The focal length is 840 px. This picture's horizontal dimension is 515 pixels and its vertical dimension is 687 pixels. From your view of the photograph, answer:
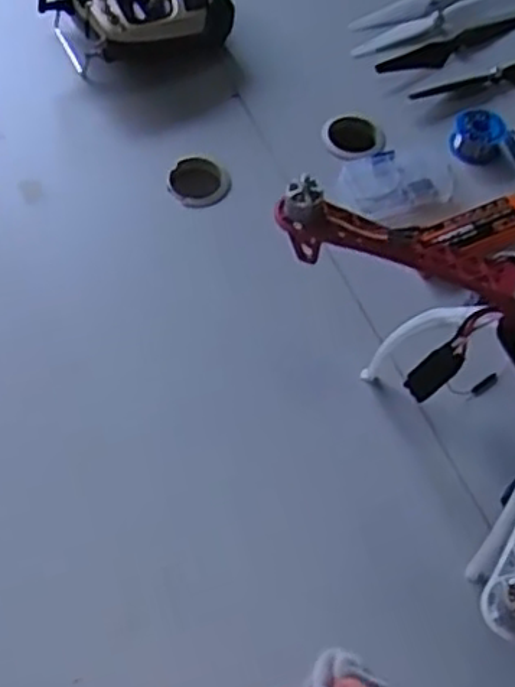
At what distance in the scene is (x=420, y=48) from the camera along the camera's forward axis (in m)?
0.997

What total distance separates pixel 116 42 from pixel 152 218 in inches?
7.89

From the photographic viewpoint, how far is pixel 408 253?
0.622 m

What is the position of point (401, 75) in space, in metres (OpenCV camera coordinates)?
(0.161, -0.299, 0.978)

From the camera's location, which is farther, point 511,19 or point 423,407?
point 511,19

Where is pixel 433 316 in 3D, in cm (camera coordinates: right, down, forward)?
(13.8, -2.0, 67.1)

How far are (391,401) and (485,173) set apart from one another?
290 mm

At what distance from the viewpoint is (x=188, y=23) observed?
3.090 feet

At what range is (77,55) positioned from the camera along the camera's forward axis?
0.975 m

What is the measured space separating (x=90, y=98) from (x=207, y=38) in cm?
14.8

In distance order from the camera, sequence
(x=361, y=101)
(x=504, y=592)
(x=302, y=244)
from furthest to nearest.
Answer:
(x=361, y=101), (x=302, y=244), (x=504, y=592)

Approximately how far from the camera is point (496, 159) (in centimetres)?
92.1

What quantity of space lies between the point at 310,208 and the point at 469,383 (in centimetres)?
25.2

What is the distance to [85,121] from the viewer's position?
950 mm

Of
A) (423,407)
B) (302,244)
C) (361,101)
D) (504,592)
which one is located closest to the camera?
(504,592)

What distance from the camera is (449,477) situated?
2.425ft

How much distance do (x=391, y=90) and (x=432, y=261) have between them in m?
0.410

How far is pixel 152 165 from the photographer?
2.994 ft

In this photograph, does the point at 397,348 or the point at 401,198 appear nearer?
the point at 397,348

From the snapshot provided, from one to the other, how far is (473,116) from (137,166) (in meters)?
0.357

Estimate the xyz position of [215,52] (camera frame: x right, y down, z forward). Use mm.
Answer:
(-48, -327, 976)

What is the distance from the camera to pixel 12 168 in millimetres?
914

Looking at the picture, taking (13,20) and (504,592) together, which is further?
(13,20)
